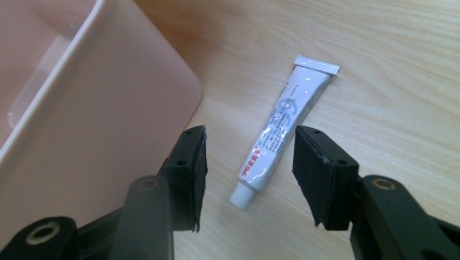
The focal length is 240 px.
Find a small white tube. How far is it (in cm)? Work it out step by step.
Position in the image: (282, 132)
Edge pixels: (230, 200), (320, 61)
Apparent size = √((320 - 230)² + (200 - 61)²) = 166 px
Real size ≈ 12.8 cm
Distance from the camera = focal length · real size / apparent size = 240 · 12.8 / 166 = 18.5 cm
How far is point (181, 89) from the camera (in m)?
0.178
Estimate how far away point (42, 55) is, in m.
0.273
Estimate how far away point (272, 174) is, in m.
0.184
